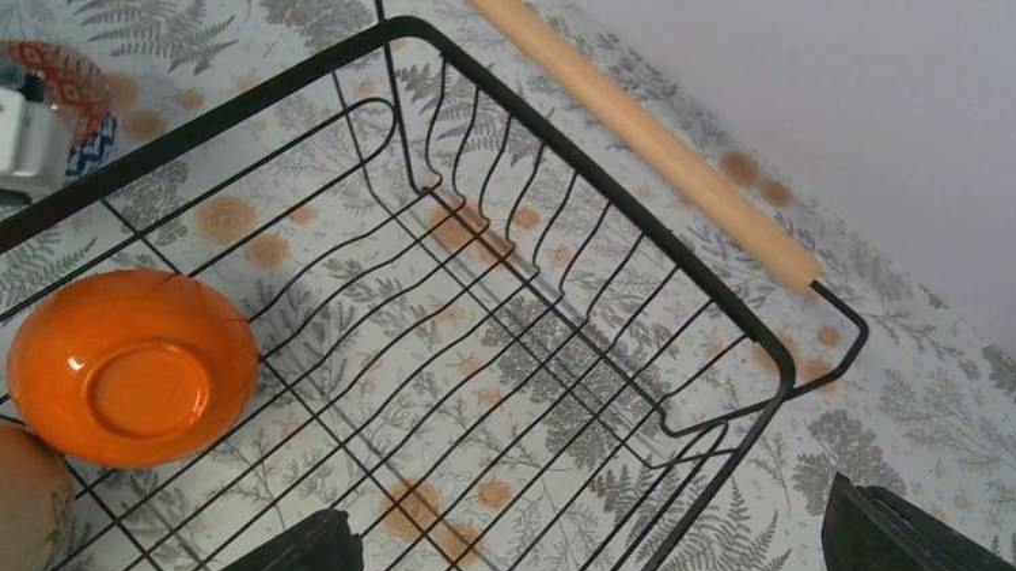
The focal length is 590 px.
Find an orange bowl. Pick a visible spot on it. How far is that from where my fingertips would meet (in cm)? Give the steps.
Where the fingertips would meet: at (590, 539), depth ≈ 9.5 cm
Orange bowl: at (133, 356), depth ≈ 29.5 cm
Forward = object depth - fingertip depth = 29.5 - 9.5 = 20.0 cm
Right of the fingertips ≈ -22.9 cm
Down from the fingertips ≈ -2.1 cm
Total distance = sqrt(forward^2 + right^2 + down^2) = sqrt(20.0^2 + (-22.9)^2 + (-2.1)^2) = 30.5 cm
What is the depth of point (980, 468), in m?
0.474
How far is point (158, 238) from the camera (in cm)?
42.1
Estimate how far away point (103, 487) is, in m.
0.356
